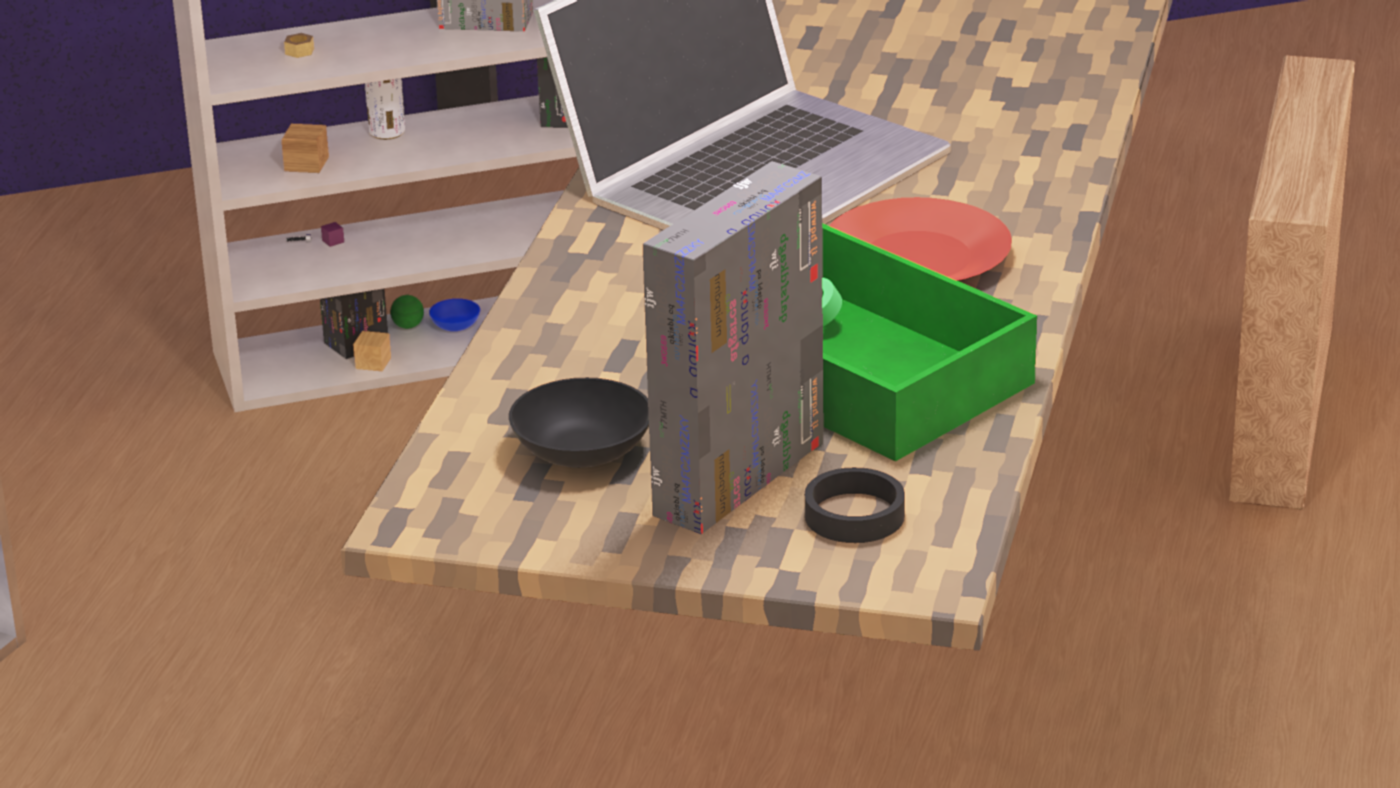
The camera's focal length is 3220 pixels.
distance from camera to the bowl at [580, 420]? ~3.06 m
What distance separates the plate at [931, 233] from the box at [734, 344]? ~0.59 m
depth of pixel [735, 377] ~2.86 m
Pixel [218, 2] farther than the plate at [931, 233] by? ~1.97 m
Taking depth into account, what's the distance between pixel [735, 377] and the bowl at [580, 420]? ~0.25 m
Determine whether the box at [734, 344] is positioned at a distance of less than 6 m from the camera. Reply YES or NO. YES
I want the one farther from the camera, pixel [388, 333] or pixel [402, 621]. pixel [388, 333]
